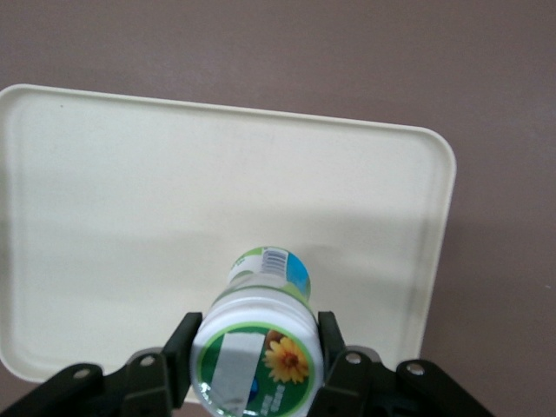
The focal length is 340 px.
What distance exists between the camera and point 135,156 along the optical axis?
0.938 ft

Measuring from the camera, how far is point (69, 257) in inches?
11.94

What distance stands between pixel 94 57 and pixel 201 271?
201 millimetres

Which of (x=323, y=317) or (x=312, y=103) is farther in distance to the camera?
(x=312, y=103)

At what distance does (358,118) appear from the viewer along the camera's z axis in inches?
10.81

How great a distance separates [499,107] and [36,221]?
41.0 centimetres

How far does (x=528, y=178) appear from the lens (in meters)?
0.277

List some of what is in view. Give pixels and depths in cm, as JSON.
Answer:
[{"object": "cream tray", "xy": [131, 192], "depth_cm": 29.1}, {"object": "green gum", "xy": [258, 343], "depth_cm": 12.4}]

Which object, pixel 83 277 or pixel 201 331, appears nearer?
pixel 201 331

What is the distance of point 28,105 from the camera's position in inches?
11.11

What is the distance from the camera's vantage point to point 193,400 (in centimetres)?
32.2

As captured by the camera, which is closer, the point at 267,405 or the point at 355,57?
the point at 267,405

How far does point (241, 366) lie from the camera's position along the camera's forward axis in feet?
0.413

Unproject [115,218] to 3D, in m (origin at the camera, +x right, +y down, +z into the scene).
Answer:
(-0.147, 0.008, 0.295)

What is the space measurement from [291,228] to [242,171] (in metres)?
0.064

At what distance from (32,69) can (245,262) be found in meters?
0.258

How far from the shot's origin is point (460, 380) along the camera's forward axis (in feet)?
1.015

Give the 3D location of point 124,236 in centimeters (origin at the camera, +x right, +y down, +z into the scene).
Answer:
(-14.1, 2.5, 29.8)
